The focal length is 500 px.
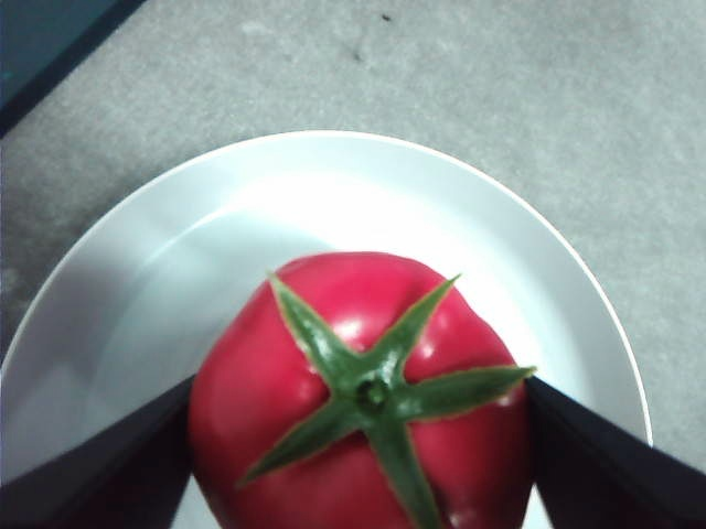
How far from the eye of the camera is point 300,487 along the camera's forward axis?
8.4cm

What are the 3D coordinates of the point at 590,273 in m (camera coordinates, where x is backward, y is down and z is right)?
(-0.174, 0.003, 0.079)

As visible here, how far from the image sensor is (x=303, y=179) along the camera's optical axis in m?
0.174

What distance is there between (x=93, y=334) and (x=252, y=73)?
4.33 inches

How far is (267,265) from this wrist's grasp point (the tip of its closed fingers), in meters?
0.062

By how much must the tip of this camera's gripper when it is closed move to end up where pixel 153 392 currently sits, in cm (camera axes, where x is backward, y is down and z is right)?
(-2.8, 0.9, -6.3)

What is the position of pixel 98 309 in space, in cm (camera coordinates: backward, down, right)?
(-15.0, 1.3, -7.8)

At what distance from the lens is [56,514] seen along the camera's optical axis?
0.071 meters

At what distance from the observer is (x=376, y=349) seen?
89 millimetres

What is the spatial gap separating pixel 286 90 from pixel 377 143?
1.86 inches

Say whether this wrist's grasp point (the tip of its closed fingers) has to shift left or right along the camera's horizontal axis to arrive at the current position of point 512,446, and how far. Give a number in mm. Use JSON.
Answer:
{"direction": "right", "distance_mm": 28}

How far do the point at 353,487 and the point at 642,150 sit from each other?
0.197 metres

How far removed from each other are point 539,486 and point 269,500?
58 millimetres

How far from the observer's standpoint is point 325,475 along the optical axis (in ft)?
0.275

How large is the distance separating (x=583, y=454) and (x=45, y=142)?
0.603 ft

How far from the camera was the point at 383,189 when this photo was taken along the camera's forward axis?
0.178m

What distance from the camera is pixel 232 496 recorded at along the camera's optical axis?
88 mm

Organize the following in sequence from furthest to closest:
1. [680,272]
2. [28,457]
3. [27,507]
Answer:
[680,272] → [28,457] → [27,507]

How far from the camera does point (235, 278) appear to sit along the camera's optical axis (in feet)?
0.539

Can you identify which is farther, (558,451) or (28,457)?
(28,457)

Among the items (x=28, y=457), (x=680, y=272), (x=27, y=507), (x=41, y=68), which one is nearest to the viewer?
(x=27, y=507)

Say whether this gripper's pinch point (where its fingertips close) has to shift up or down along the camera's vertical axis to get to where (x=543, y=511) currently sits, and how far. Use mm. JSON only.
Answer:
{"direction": "down", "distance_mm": 49}

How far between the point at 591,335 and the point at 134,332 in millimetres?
150

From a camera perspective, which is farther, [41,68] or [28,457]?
[41,68]

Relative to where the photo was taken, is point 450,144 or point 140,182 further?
point 450,144

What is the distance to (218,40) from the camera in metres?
0.194

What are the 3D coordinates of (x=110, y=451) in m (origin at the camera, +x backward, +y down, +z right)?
(-0.086, 0.032, -0.043)
